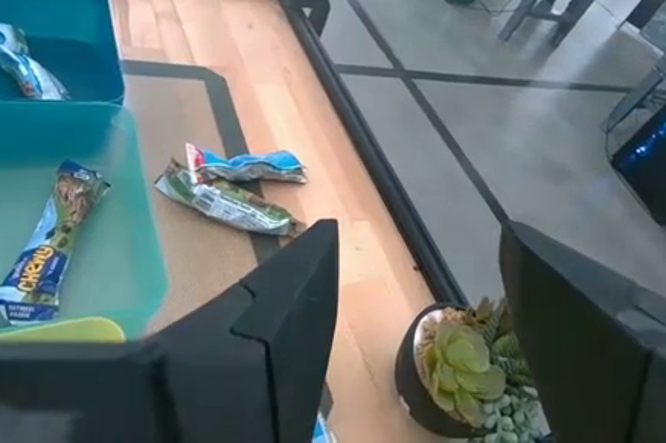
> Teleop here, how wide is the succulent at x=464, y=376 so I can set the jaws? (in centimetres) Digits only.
6.4
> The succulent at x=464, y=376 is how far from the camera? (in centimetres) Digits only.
34.7
